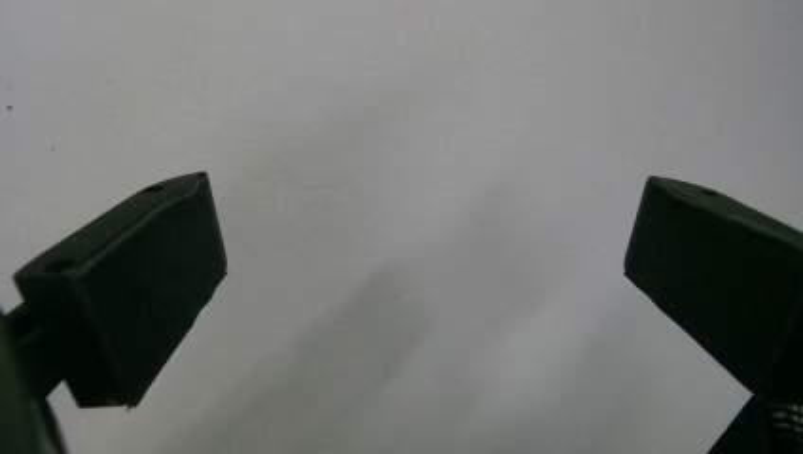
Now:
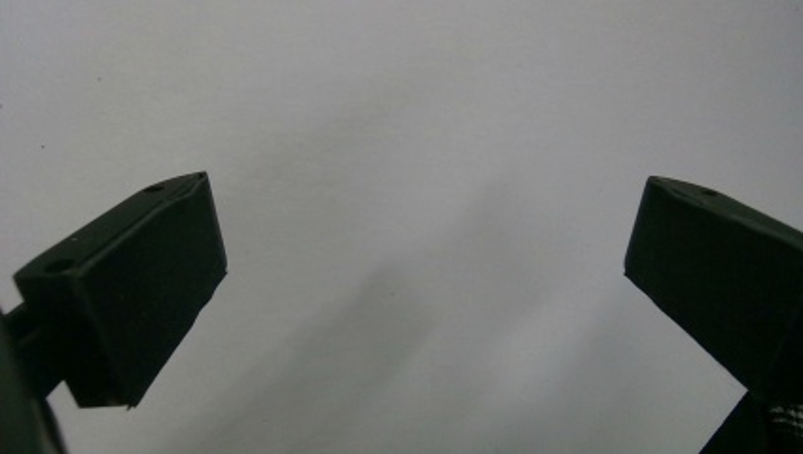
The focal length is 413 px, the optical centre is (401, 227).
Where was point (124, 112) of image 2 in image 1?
[131, 116]
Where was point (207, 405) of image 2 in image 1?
[210, 405]
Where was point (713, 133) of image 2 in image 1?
[711, 140]
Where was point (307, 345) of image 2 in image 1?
[310, 346]
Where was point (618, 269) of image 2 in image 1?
[618, 270]
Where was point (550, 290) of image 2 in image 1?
[551, 293]
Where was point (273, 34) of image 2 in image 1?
[279, 41]
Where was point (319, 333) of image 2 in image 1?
[322, 334]
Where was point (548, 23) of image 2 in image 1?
[549, 32]
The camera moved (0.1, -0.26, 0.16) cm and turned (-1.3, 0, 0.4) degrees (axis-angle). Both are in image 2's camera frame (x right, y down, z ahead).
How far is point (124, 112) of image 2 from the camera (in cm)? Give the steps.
In image 1: (131, 116)
Lens distortion: small
Corrected for the turn = (131, 116) rotated by (1.3, 0, -0.4) degrees = (128, 108)
Shift in x = 128 - 124 = 4 px, too small to triangulate
Depth by eye: about 17.5 cm
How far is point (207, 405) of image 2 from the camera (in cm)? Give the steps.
In image 1: (210, 405)
Lens distortion: small
Corrected for the turn = (210, 405) rotated by (1.3, 0, -0.4) degrees = (213, 395)
Shift in y = 395 - 405 = -10 px
Pixels from centre = 395 - 227 = 168 px
Depth = (focal length * move down - pixels from centre * move ahead) / shift = (413 * (-0.26) - 168 * 0.16) / (-10) = (-107.38 - 26.88) / (-10) = -134.26 / (-10) = 13.4 cm
